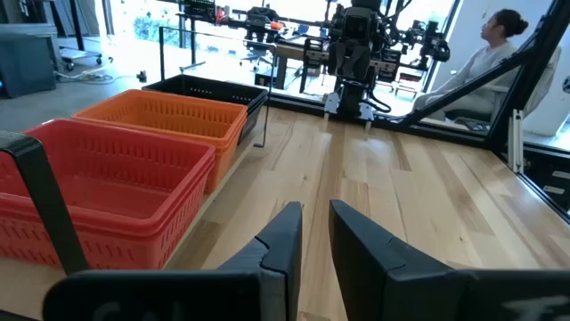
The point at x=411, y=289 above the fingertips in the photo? no
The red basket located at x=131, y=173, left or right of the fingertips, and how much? 168 millimetres left
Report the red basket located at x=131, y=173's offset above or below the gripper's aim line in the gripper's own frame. 53 millimetres down
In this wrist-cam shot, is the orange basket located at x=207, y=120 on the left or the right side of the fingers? left
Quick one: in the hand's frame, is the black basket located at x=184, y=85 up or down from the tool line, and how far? 14 millimetres up
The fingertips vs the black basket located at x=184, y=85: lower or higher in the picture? lower
